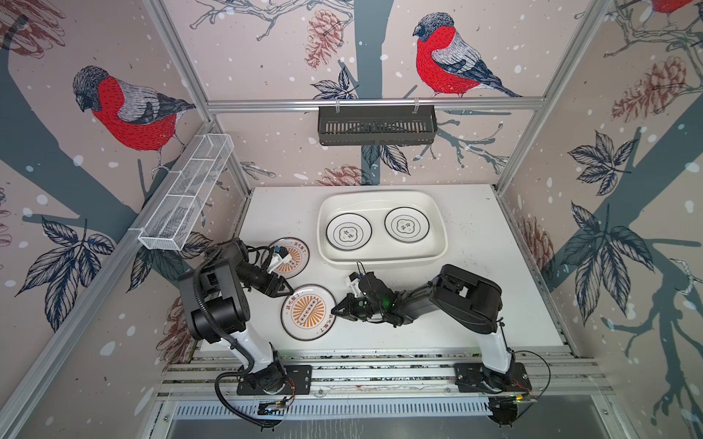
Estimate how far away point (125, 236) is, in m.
0.63
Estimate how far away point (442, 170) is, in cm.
121.3
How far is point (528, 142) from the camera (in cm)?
105.2
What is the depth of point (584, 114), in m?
0.77
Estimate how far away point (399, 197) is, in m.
1.09
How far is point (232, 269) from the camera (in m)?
0.52
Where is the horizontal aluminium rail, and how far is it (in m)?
(160, 102), 0.770 m
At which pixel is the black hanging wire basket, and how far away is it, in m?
(359, 125), 1.080 m
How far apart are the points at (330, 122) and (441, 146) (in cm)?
48.0
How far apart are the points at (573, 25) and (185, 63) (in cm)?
116.8
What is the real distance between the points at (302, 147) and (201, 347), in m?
0.79
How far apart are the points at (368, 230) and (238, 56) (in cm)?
74.1
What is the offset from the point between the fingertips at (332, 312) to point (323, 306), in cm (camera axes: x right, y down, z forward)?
-3.2, -1.2, 1.5
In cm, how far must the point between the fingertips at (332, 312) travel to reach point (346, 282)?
10.5
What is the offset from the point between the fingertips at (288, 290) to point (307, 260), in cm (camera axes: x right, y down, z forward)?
3.9, -7.7, 11.3
